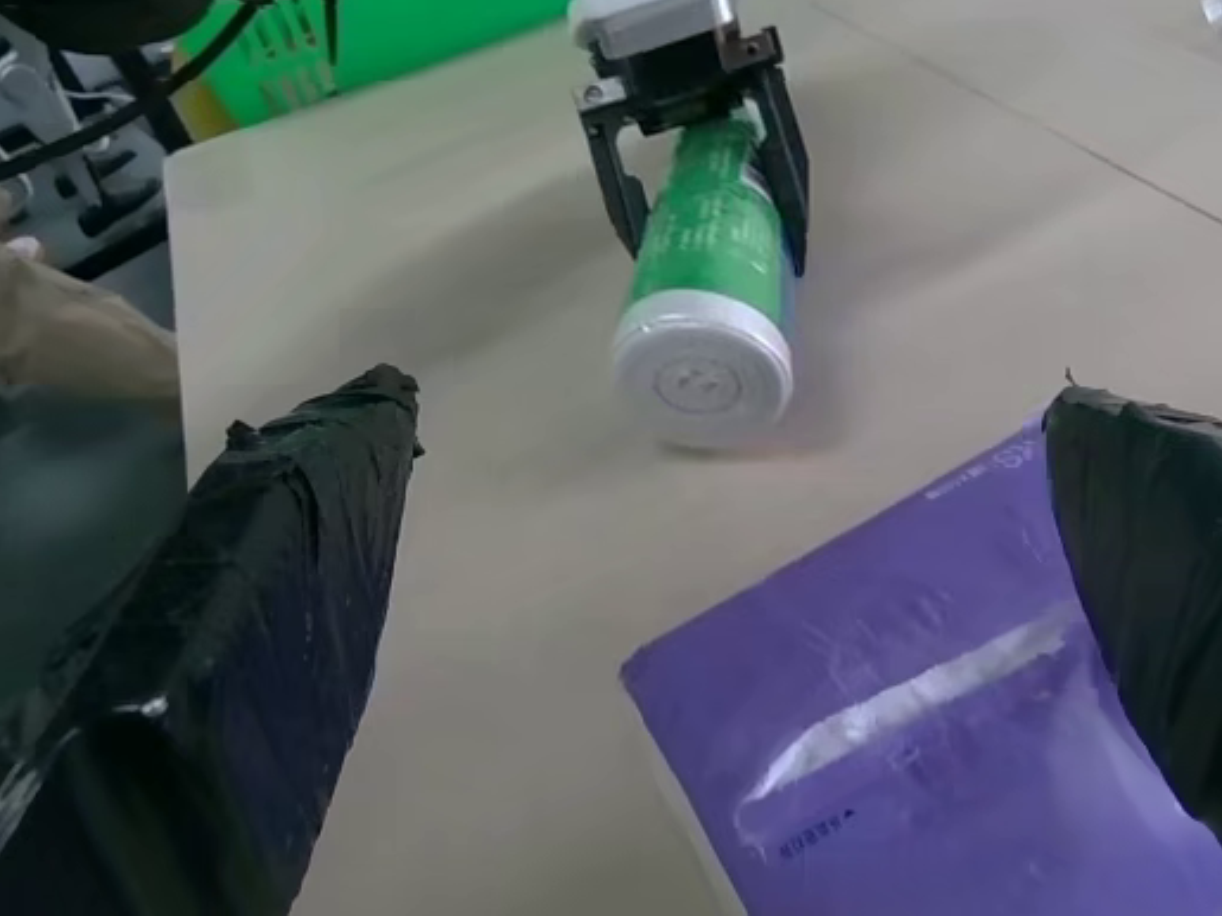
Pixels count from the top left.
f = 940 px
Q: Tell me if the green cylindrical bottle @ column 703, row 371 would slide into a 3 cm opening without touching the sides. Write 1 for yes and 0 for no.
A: 0
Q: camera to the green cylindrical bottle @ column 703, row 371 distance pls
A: About 28.3 cm
